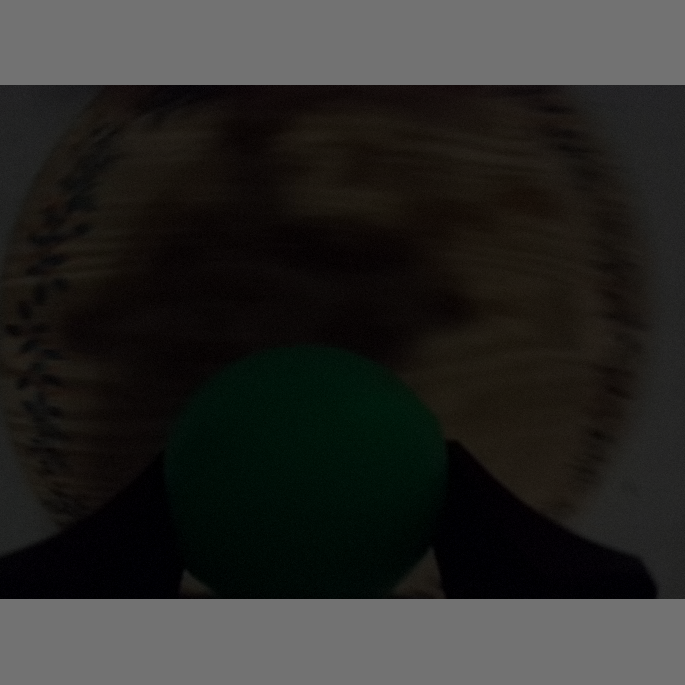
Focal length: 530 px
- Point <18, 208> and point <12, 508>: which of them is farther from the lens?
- Point <12, 508>.
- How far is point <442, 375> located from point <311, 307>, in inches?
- 2.6 inches.
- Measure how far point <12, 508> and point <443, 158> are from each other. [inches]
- 9.8 inches.
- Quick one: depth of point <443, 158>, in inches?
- 8.1 inches.
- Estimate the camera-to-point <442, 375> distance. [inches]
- 9.0 inches.
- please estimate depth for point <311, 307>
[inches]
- 8.4 inches.
